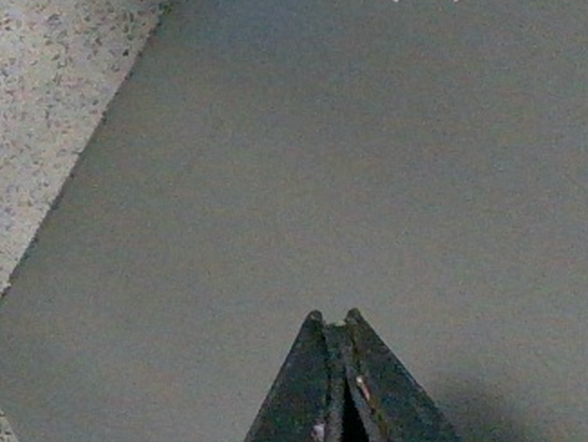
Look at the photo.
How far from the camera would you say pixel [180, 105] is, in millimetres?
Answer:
221 mm
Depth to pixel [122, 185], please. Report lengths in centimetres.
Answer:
22.0 cm
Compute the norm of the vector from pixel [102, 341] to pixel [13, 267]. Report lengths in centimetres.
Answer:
4.1 cm
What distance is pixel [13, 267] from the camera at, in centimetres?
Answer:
22.6 cm
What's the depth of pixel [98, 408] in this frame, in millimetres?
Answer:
211 mm
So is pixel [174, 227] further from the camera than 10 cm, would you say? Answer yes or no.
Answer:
Yes
